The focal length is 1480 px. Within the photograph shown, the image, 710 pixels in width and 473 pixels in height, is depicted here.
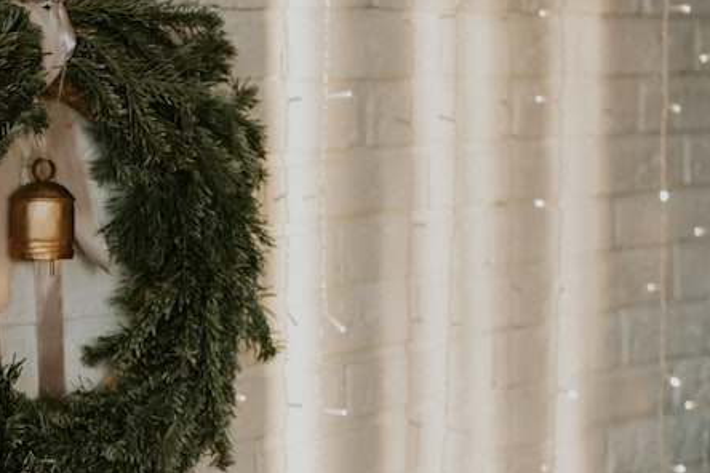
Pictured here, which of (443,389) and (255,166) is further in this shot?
(443,389)

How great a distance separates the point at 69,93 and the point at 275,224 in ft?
1.35

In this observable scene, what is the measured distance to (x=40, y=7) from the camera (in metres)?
1.76

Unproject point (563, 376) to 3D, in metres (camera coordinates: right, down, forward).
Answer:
(0.36, 0.24, 2.61)

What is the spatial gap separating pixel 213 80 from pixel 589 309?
0.97 m

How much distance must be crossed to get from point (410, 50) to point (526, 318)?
519 millimetres

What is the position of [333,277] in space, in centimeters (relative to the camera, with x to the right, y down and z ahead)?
(-3, 6, 221)

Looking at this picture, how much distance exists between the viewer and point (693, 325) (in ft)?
9.30

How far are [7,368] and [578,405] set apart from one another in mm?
1192

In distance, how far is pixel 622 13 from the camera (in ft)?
8.76

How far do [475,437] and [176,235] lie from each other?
2.60ft

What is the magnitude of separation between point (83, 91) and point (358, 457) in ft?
2.49

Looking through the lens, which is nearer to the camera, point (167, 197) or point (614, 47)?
point (167, 197)

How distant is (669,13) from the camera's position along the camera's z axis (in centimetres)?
276

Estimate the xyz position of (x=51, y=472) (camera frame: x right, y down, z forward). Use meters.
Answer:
(-0.36, 0.28, 1.74)

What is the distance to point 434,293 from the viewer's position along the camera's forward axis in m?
2.36

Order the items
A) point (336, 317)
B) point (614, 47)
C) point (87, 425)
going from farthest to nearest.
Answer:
point (614, 47) > point (336, 317) > point (87, 425)

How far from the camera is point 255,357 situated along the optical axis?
211 cm

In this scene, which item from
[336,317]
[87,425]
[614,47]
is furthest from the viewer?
[614,47]

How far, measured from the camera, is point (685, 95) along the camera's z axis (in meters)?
2.79

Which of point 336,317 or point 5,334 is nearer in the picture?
point 5,334

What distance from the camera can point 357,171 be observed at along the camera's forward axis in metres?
2.24

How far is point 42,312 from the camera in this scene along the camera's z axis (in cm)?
183
